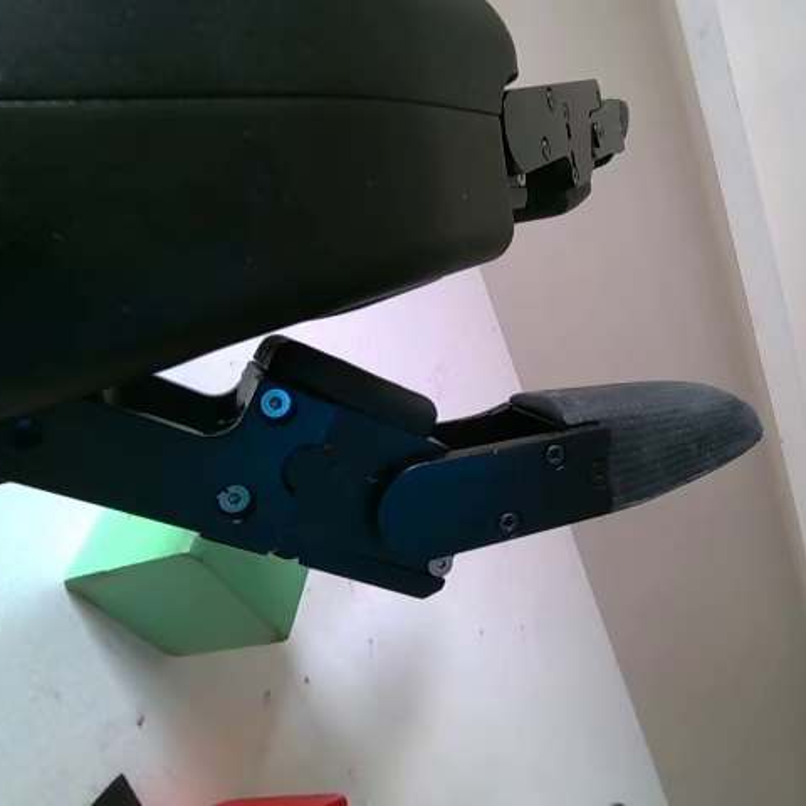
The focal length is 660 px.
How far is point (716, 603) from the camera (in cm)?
66.4
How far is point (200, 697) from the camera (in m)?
0.203
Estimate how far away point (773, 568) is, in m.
0.640
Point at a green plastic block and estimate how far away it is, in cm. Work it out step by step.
Position in the image: (192, 595)
Edge pixels: (76, 562), (290, 626)
Apparent size = √((290 - 76)² + (626 - 562)²) = 223 px
True size ≈ 5.9 cm
Distance = focal length × true size / apparent size = 660 × 5.9 / 223 = 17.5 cm
